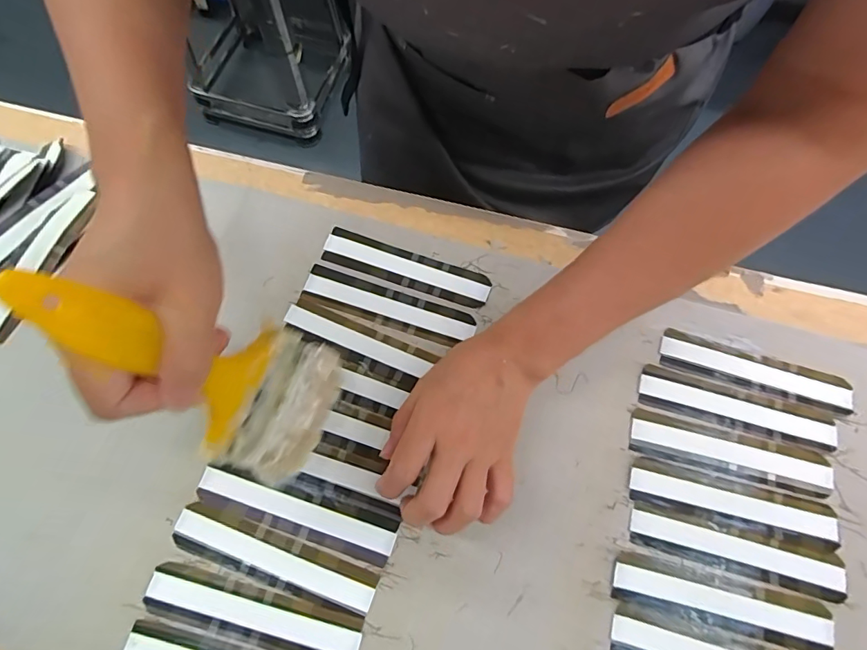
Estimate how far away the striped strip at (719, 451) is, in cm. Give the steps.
Endpoints: (630, 429), (833, 480)
Real size ≈ 15.4 cm
Apparent size = √((833 - 630)² + (480 - 429)²) = 209 px
Focal length ≈ 480 px
Depth = focal length × real size / apparent size = 480 × 15.4 / 209 = 35.4 cm
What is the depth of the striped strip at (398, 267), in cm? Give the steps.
Endpoints: (327, 238), (489, 293)
Real size ≈ 14.3 cm
Apparent size = √((489 - 327)² + (293 - 238)²) = 171 px
Depth = focal length × real size / apparent size = 480 × 14.3 / 171 = 40.1 cm
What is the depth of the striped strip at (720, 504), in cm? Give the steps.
Endpoints: (630, 476), (837, 531)
Real size ≈ 15.2 cm
Apparent size = √((837 - 630)² + (531 - 476)²) = 214 px
Depth = focal length × real size / apparent size = 480 × 15.2 / 214 = 34.1 cm
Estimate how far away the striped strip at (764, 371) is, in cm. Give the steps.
Endpoints: (661, 341), (853, 399)
Real size ≈ 15.7 cm
Apparent size = √((853 - 661)² + (399 - 341)²) = 201 px
Depth = focal length × real size / apparent size = 480 × 15.7 / 201 = 37.5 cm
